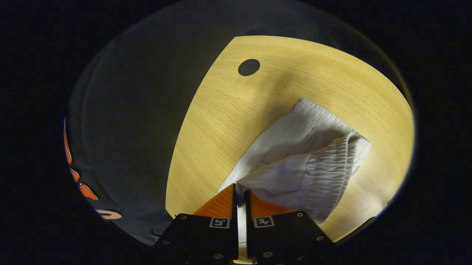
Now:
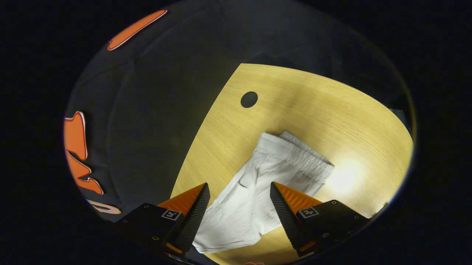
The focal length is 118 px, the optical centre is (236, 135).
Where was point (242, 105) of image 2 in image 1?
[241, 74]
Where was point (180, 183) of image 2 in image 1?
[174, 177]
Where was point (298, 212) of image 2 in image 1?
on the gripper
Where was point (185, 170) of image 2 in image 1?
[177, 160]
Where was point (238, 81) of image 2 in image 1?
[233, 52]
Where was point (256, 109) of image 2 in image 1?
[259, 76]
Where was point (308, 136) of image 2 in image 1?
[329, 103]
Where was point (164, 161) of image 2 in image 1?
[151, 151]
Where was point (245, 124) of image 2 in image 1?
[247, 95]
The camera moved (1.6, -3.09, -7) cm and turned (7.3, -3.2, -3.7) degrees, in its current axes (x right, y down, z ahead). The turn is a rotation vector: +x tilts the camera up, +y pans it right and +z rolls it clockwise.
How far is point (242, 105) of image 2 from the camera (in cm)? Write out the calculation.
Same point in image 1: (241, 74)
Lens distortion: too large to triangulate
Depth by eye ≈ 33.1 cm
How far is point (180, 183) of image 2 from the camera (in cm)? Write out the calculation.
Same point in image 1: (174, 177)
Lens distortion: too large to triangulate
Depth by eye ≈ 43.5 cm
